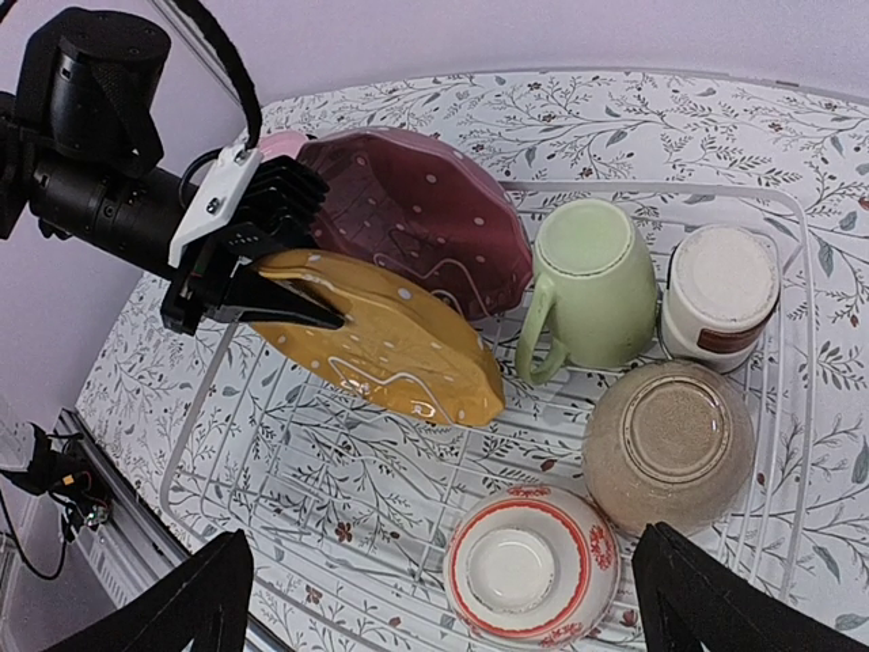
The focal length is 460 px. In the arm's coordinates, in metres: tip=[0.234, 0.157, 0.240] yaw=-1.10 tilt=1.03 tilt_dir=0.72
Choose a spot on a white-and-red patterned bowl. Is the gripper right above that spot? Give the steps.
White-and-red patterned bowl: at (532, 560)
Going straight down, the gripper lands at: (554, 560)
Gap right in the image ≈ -0.012 m
Gap up in the image ≈ 0.001 m
Image right, in the arm's axes = (cos(yaw), sin(yaw)) = (cos(-1.10), sin(-1.10)) = (0.454, -0.891)
Image up, in the arm's axes = (-sin(yaw), cos(yaw)) = (0.891, 0.454)
Move = gap right * image right + gap up * image up = -0.012 * (0.454, -0.891) + 0.001 * (0.891, 0.454) = (-0.005, 0.011) m
Target = tip + move = (0.234, 0.157) + (-0.005, 0.011) = (0.229, 0.168) m
Length of the move = sqrt((-0.005)^2 + 0.011^2) = 0.012 m
Lined up (within 0.02 m)? 0.012 < 0.02, so yes
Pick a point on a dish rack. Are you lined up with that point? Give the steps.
Dish rack: at (348, 492)
Going straight down, the gripper lands at: (554, 560)
Gap right in the image ≈ -0.182 m
Gap up in the image ≈ 0.066 m
Image right, in the arm's axes = (cos(yaw), sin(yaw)) = (cos(-1.10), sin(-1.10)) = (0.454, -0.891)
Image up, in the arm's axes = (-sin(yaw), cos(yaw)) = (0.891, 0.454)
Move = gap right * image right + gap up * image up = -0.182 * (0.454, -0.891) + 0.066 * (0.891, 0.454) = (-0.024, 0.192) m
Target = tip + move = (0.234, 0.157) + (-0.024, 0.192) = (0.210, 0.349) m
Length of the move = sqrt((-0.024)^2 + 0.192^2) = 0.193 m
Lined up (within 0.02 m)? 0.193 >= 0.02, so no
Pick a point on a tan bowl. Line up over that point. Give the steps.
Tan bowl: at (671, 433)
Going straight down, the gripper lands at: (554, 560)
Gap right in the image ≈ 0.069 m
Gap up in the image ≈ 0.056 m
Image right, in the arm's axes = (cos(yaw), sin(yaw)) = (cos(-1.10), sin(-1.10)) = (0.454, -0.891)
Image up, in the arm's axes = (-sin(yaw), cos(yaw)) = (0.891, 0.454)
Move = gap right * image right + gap up * image up = 0.069 * (0.454, -0.891) + 0.056 * (0.891, 0.454) = (0.081, -0.036) m
Target = tip + move = (0.234, 0.157) + (0.081, -0.036) = (0.315, 0.121) m
Length of the move = sqrt(0.081^2 + (-0.036)^2) = 0.089 m
Lined up before the move (within 0.02 m)? 0.089 >= 0.02, so no
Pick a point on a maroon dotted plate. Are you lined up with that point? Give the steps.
Maroon dotted plate: at (412, 207)
Going straight down, the gripper lands at: (554, 560)
Gap right in the image ≈ -0.060 m
Gap up in the image ≈ 0.226 m
Image right, in the arm's axes = (cos(yaw), sin(yaw)) = (cos(-1.10), sin(-1.10)) = (0.454, -0.891)
Image up, in the arm's axes = (-sin(yaw), cos(yaw)) = (0.891, 0.454)
Move = gap right * image right + gap up * image up = -0.060 * (0.454, -0.891) + 0.226 * (0.891, 0.454) = (0.174, 0.156) m
Target = tip + move = (0.234, 0.157) + (0.174, 0.156) = (0.408, 0.313) m
Length of the move = sqrt(0.174^2 + 0.156^2) = 0.234 m
Lined up (within 0.02 m)? 0.234 >= 0.02, so no
